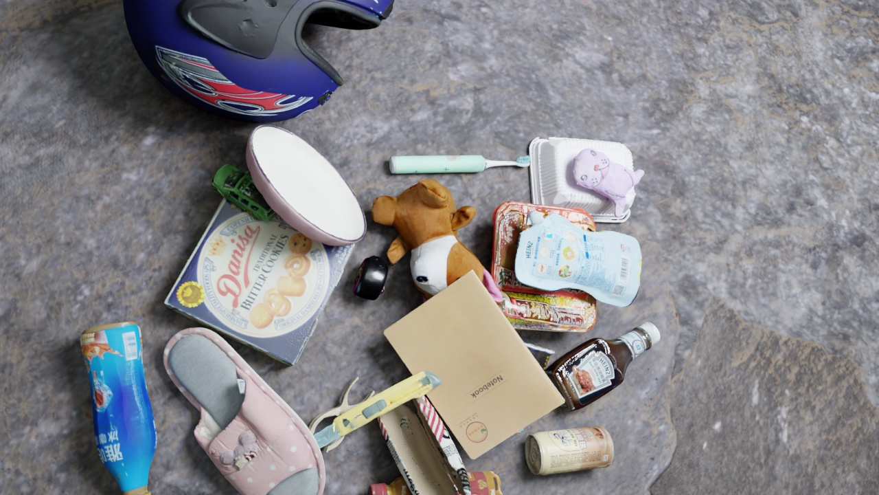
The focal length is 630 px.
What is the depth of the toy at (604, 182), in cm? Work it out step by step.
Opposite edges: (575, 157), (633, 188)
Actual size ≈ 9.8 cm
Apparent size = √((633 - 575)² + (188 - 157)²) = 66 px
Distance from the camera = focal length · actual size / apparent size = 630 · 9.8 / 66 = 93.5 cm
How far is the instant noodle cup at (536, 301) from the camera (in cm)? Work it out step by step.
Opposite edges: (541, 204), (541, 330)
Actual size ≈ 18.6 cm
Apparent size = 330 - 204 = 126 px
Distance from the camera = focal length · actual size / apparent size = 630 · 18.6 / 126 = 93.0 cm
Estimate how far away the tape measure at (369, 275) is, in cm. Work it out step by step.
Opposite edges: (378, 256), (364, 299)
Actual size ≈ 6.2 cm
Apparent size = √((378 - 364)² + (299 - 256)²) = 45 px
Distance from the camera = focal length · actual size / apparent size = 630 · 6.2 / 45 = 86.8 cm
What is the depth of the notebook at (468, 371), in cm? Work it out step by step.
Opposite edges: (428, 300), (518, 431)
Actual size ≈ 20.8 cm
Apparent size = √((518 - 428)² + (431 - 300)²) = 159 px
Distance from the camera = focal length · actual size / apparent size = 630 · 20.8 / 159 = 82.4 cm
